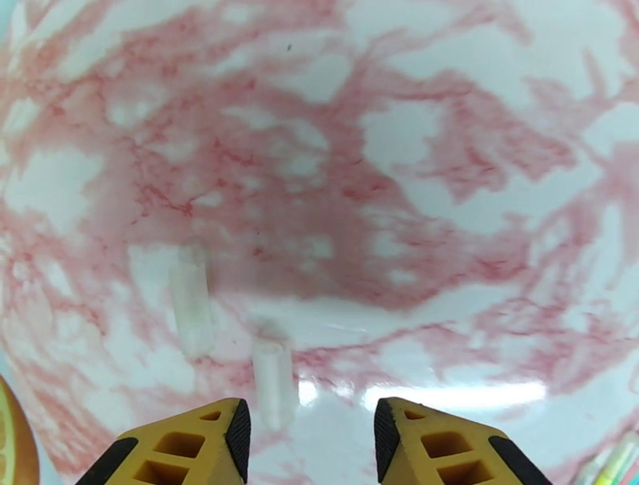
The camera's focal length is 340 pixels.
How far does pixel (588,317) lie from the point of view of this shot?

Looks like 10.8 centimetres.

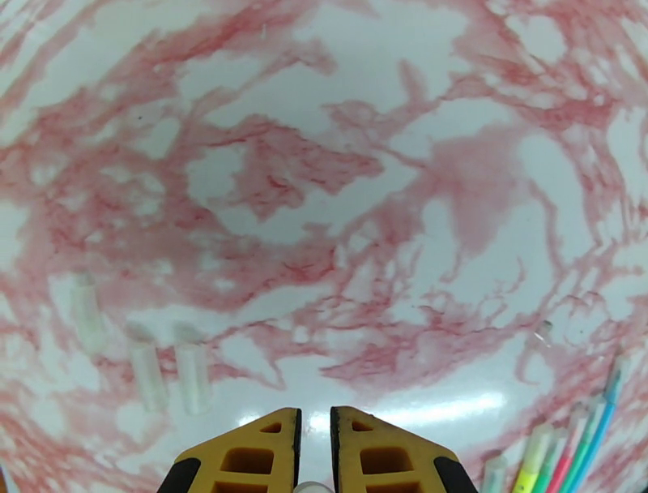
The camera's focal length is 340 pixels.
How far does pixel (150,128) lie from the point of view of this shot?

Looks like 14.7 centimetres.

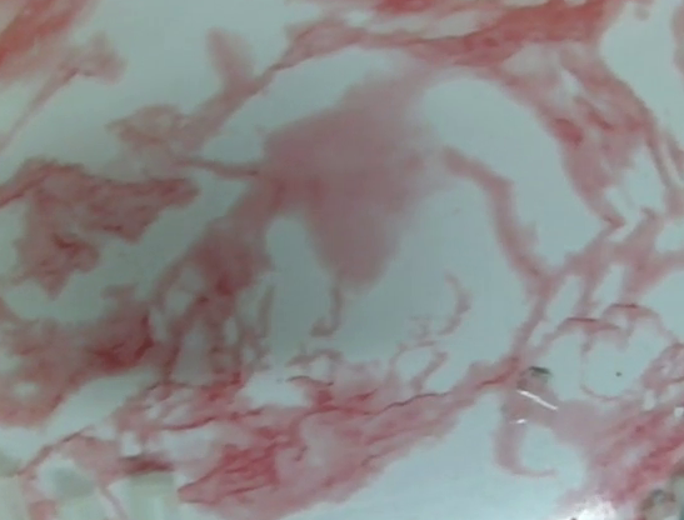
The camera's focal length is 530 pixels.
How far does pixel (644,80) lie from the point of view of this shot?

Looks like 18.5 centimetres.

